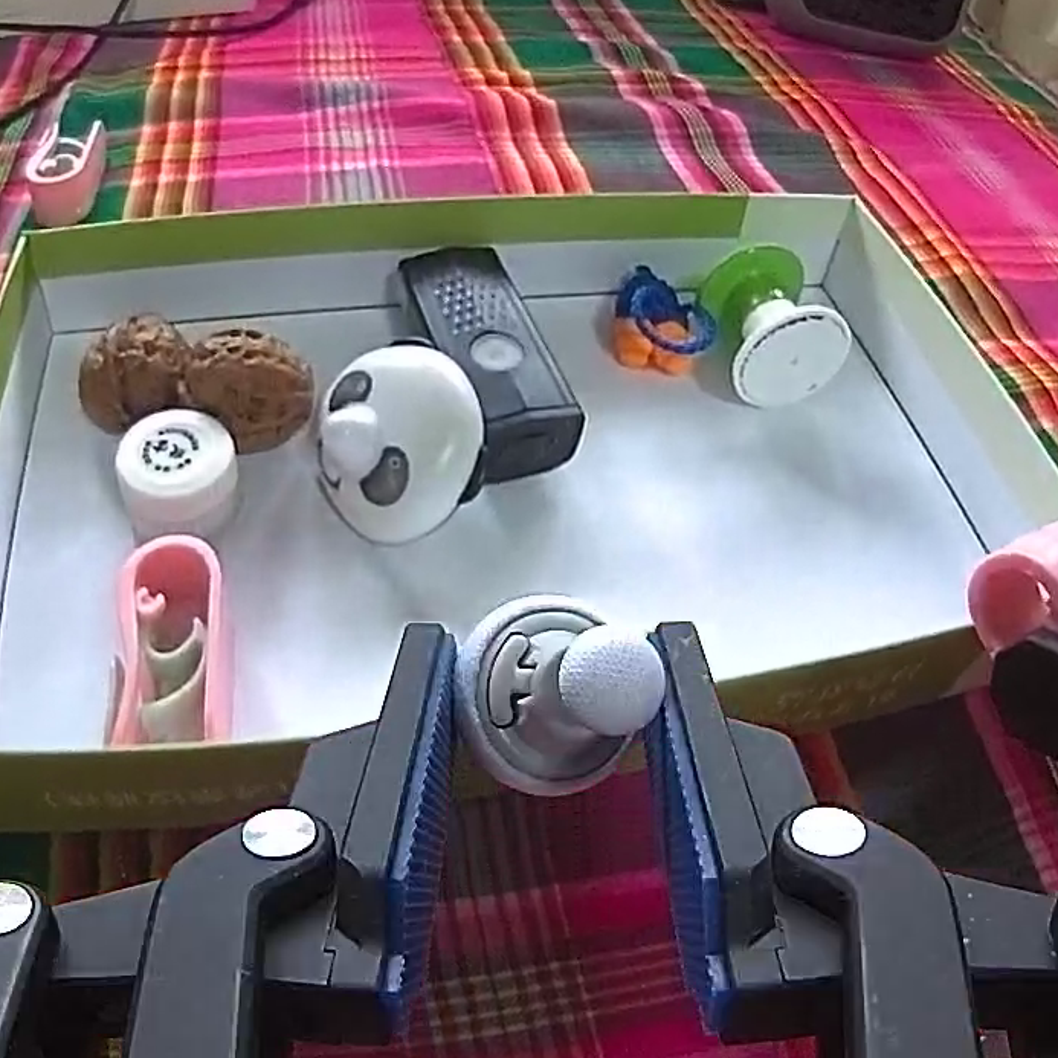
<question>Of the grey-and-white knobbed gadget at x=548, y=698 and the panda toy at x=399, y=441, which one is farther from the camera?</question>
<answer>The panda toy</answer>
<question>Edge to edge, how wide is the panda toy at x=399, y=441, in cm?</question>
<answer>4 centimetres</answer>
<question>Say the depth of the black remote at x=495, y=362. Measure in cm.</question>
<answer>22 centimetres</answer>
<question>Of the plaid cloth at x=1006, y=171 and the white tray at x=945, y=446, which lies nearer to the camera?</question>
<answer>The white tray</answer>
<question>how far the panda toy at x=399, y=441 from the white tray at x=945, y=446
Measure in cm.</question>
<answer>15 centimetres</answer>
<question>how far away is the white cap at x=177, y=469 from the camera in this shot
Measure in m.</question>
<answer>0.19 metres</answer>
